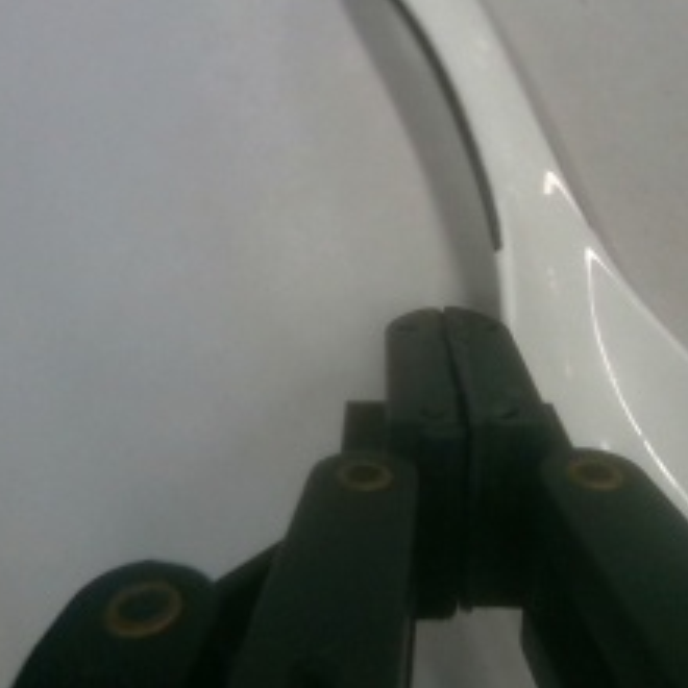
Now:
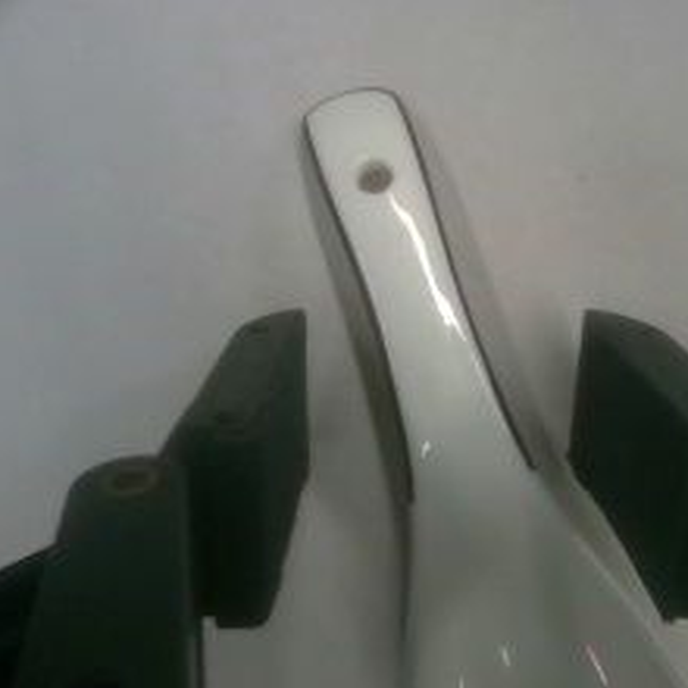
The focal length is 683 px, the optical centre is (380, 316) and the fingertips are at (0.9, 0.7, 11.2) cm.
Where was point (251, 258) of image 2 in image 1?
[293, 102]
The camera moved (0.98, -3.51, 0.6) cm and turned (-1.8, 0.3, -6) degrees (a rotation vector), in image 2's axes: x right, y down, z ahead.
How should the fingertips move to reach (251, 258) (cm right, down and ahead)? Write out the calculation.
Same point in image 1: (293, 102)
Lens distortion: small
With the camera's turn undone = (293, 102) rotated by (1.8, -0.3, 6) degrees = (313, 70)
Disparity in y = 70 - 258 = -188 px
Pixels from centre = 70 - 316 = -246 px
Depth = (focal length · move down - pixels from centre · move ahead) / disparity = (683 · (-3.51) - (-246) · 0.6) / (-188) = (-2397.33 - (-147.6)) / (-188) = -2249.73 / (-188) = 12.0 cm
Right of the camera = (x - centre x) · depth / focal length = (251 - 380) · 12.0 / 683 = -2.3 cm
Down from the camera = (y - centre y) · depth / focal length = (258 - 316) · 12.0 / 683 = -1.0 cm
From the fingertips = (right, down, depth) - fingertips = (-2.3, -1.0, 12.0) - (0.9, 0.7, 11.2) = (-3.2, -1.7, 0.8) cm
Would the fingertips close on that exact spot? maybe
